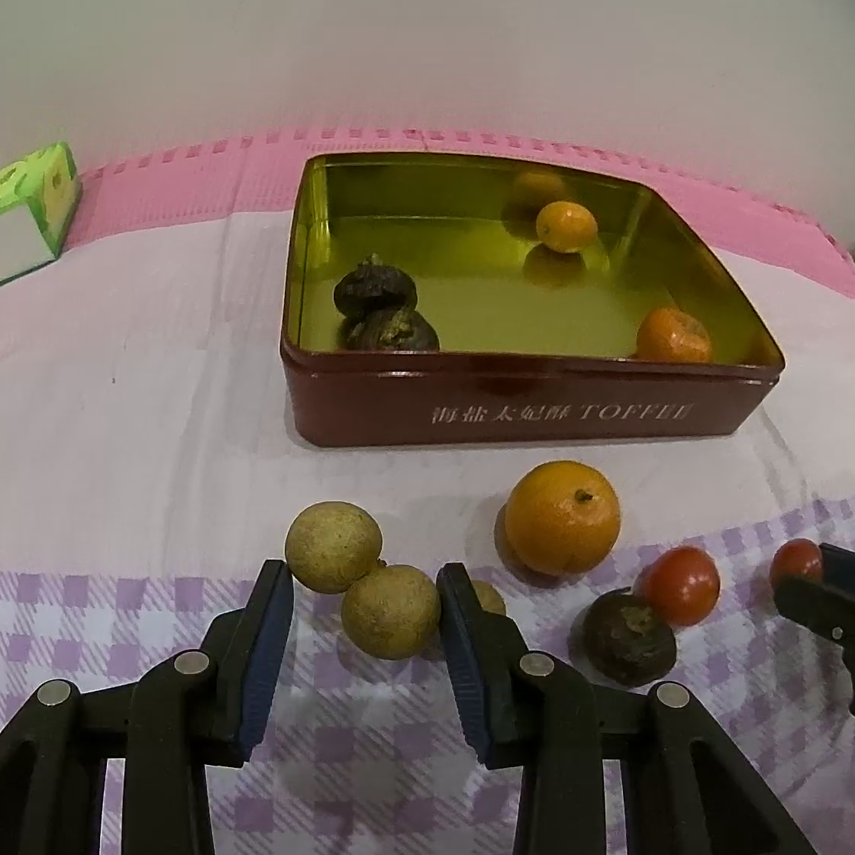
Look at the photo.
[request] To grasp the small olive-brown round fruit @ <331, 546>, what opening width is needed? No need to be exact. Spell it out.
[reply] One inch
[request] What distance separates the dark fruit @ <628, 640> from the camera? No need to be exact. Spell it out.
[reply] Five inches
